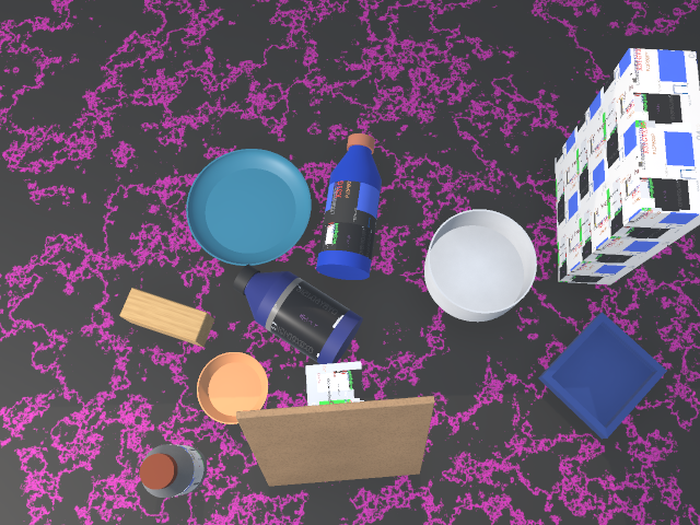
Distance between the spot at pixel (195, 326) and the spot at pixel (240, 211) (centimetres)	14.4cm
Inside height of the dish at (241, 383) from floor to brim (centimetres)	1.4cm
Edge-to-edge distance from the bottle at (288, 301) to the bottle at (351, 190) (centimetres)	1.8cm
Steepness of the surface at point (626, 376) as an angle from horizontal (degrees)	0 deg
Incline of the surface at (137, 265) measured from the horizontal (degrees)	0 deg
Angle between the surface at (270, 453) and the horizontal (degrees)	73 deg
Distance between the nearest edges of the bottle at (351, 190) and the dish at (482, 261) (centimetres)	5.7cm
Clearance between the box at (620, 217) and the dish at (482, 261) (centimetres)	3.6cm
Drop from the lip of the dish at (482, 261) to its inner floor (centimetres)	4.3cm
